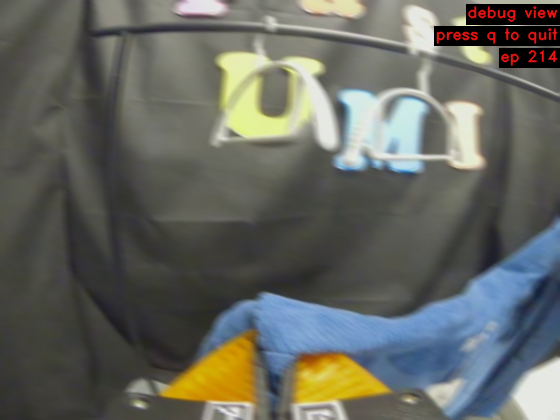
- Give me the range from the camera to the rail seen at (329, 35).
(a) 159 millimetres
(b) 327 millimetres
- b
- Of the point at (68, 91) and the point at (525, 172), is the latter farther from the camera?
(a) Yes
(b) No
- a
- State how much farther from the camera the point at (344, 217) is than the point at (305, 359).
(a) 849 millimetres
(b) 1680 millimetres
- a
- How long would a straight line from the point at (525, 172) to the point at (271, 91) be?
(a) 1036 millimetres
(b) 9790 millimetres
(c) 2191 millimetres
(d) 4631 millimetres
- a
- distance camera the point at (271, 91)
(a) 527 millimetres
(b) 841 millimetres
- b
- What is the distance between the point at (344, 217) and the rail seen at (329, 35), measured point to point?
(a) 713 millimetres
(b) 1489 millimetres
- a
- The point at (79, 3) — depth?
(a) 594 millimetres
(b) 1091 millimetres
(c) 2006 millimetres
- a
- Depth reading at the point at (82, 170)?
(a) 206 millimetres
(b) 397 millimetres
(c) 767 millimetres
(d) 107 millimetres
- c
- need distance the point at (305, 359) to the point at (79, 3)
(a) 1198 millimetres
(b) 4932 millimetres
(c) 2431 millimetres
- a
